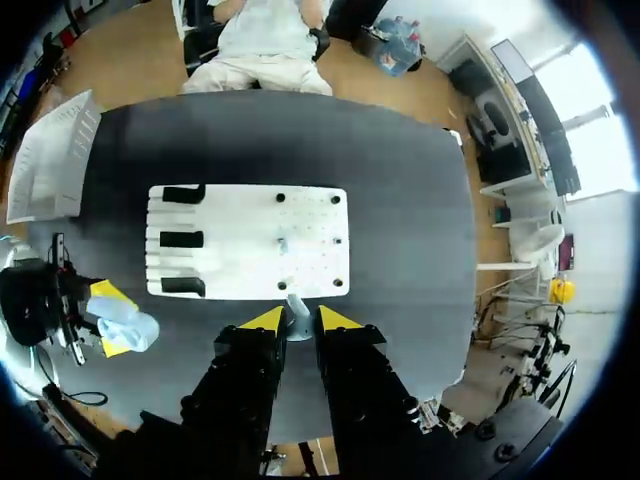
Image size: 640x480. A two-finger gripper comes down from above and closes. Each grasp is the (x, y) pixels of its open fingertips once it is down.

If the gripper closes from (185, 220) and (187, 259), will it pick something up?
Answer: Yes

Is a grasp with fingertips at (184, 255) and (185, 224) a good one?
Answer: Yes

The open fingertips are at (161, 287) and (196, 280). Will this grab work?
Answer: No

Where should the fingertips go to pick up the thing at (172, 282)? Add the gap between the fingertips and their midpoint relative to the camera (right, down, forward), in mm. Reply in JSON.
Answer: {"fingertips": [[186, 269], [188, 299]], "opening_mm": 41, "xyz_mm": [-161, 69, 244]}

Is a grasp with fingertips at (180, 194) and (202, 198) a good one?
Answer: No

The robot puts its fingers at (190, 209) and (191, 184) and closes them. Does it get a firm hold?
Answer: Yes

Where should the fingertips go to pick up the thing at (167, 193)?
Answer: [[186, 212], [189, 181]]

